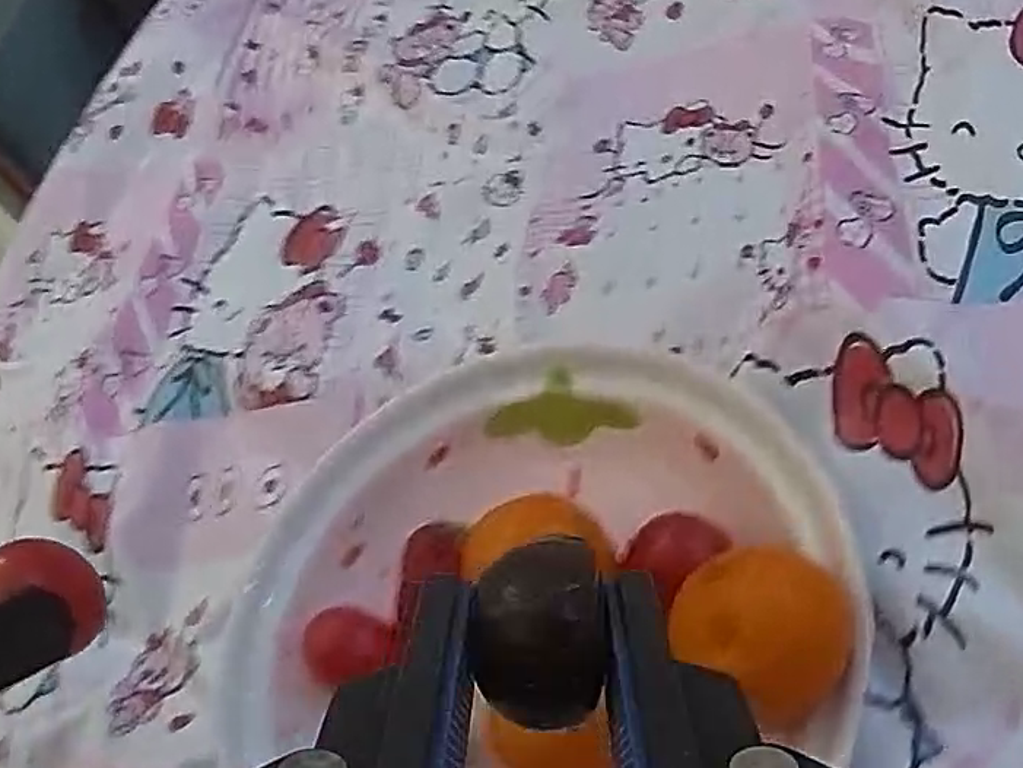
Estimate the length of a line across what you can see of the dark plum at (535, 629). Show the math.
True span ≈ 2.5 cm
Opposite edges: (526, 544), (546, 730)
Span in the image = √((546 - 526)² + (730 - 544)²) = 187 px
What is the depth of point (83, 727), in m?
0.29
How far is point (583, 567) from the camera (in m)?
0.12
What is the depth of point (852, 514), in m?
0.23
